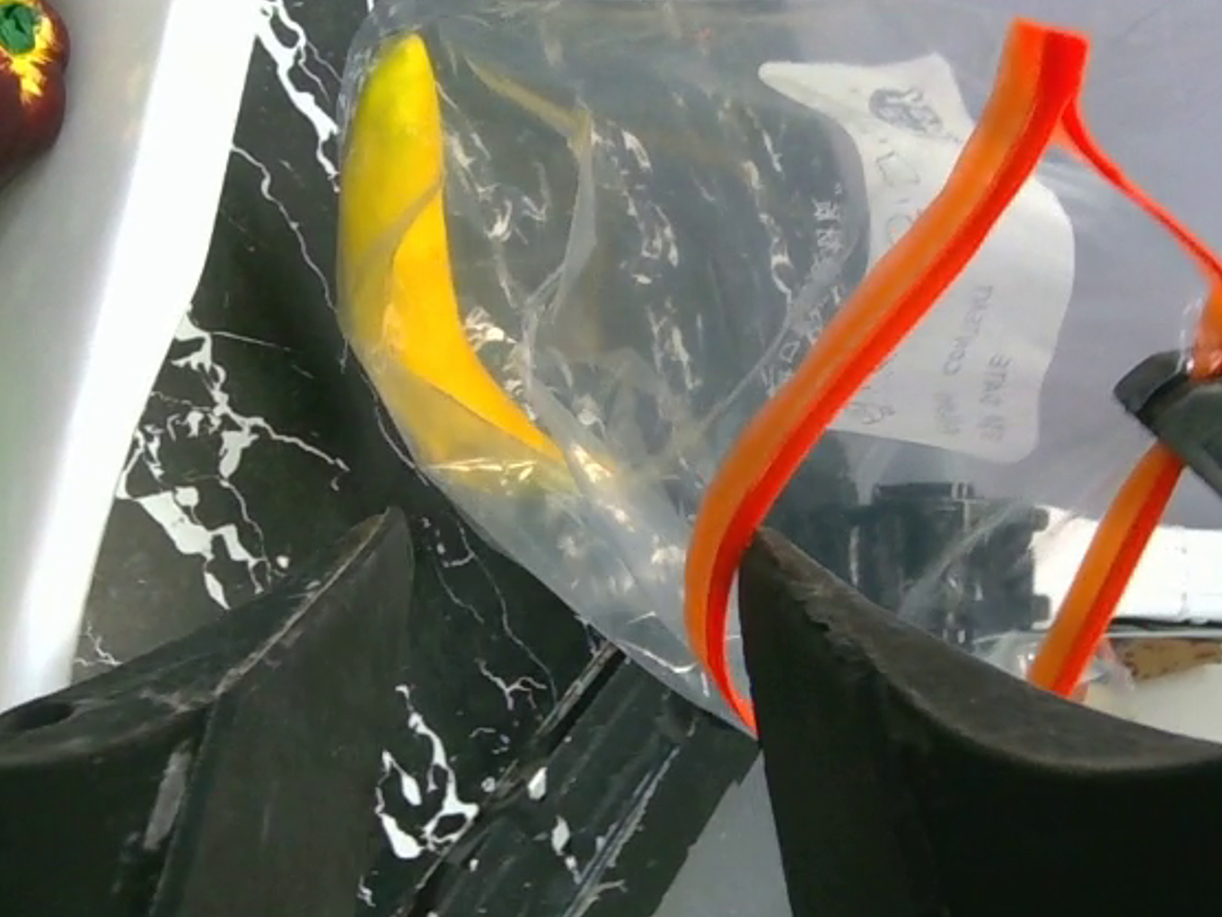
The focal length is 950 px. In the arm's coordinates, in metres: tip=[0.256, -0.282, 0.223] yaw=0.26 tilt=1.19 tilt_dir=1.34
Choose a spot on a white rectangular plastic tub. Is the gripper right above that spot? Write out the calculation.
White rectangular plastic tub: at (58, 282)
Where the gripper would land: (48, 520)
Gap right in the image ≈ -0.046 m
Gap up in the image ≈ 0.046 m
Image right, in the arm's axes = (cos(yaw), sin(yaw)) = (cos(0.26), sin(0.26)) = (0.966, 0.257)
Image up, in the arm's axes = (-sin(yaw), cos(yaw)) = (-0.257, 0.966)
Move = gap right * image right + gap up * image up = -0.046 * (0.966, 0.257) + 0.046 * (-0.257, 0.966) = (-0.056, 0.033) m
New position = tip + move = (0.256, -0.282) + (-0.056, 0.033) = (0.200, -0.249) m
Distance to move = sqrt((-0.056)^2 + 0.033^2) = 0.065 m
Lined up (within 0.02 m)? 0.065 >= 0.02, so no
